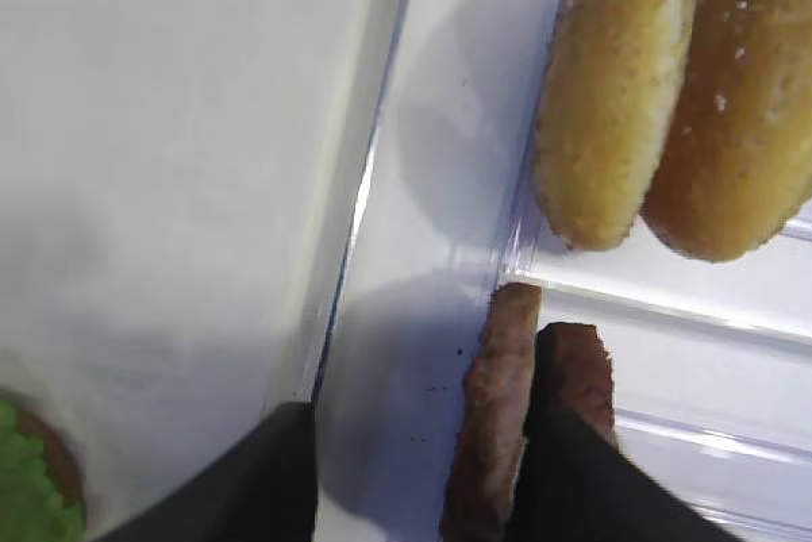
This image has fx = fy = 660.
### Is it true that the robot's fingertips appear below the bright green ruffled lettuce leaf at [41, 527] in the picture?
No.

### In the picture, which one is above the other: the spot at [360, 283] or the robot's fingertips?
The spot at [360, 283].

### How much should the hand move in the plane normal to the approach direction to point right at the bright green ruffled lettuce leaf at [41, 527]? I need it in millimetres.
132 mm left, 84 mm down.

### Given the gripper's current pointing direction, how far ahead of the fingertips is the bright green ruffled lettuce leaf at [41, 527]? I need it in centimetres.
Roughly 7.7 cm.

